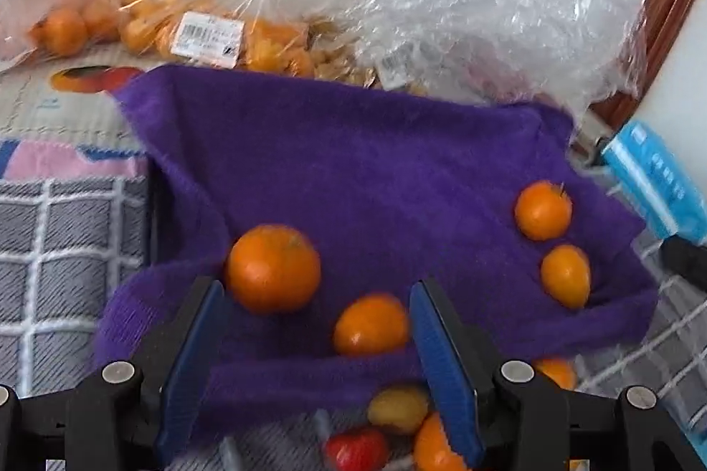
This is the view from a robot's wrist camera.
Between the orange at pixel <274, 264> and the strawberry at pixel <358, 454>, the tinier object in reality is the strawberry.
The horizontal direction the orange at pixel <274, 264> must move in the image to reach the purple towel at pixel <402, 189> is right.
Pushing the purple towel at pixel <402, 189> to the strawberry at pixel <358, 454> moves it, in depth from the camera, closer
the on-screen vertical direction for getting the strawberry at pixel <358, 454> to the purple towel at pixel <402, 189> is up
